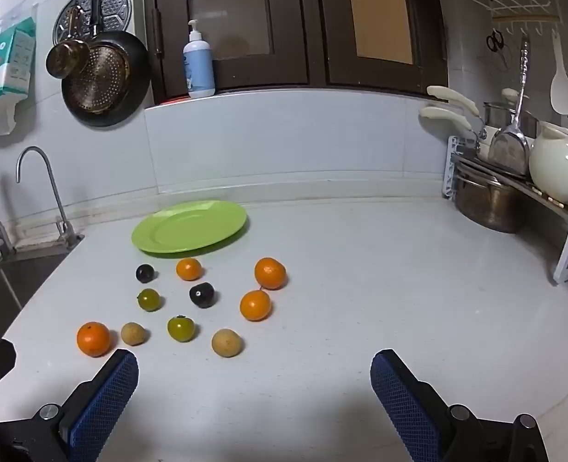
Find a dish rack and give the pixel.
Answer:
(527,189)

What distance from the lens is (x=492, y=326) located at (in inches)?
10.69

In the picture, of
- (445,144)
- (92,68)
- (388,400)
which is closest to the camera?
(388,400)

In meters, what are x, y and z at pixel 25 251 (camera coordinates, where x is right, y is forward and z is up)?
(-0.694, 0.531, -0.029)

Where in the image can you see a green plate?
(189,227)

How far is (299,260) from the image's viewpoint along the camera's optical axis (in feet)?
1.380

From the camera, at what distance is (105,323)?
0.295m

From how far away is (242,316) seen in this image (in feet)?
1.027

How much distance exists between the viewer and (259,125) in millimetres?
584

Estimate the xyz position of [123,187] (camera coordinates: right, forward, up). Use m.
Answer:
(-0.378, 0.601, 0.114)

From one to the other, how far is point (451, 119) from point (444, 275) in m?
0.398

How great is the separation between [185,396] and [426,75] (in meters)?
0.849

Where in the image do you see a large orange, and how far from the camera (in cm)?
(93, 339), 23.6 cm

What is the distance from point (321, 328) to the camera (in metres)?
0.294

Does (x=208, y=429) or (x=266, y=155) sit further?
(x=266, y=155)

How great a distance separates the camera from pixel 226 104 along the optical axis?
555 mm

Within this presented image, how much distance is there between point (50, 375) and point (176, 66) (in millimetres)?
652

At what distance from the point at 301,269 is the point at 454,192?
1.722 feet

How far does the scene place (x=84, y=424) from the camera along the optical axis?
5.1 cm

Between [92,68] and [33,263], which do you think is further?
[33,263]
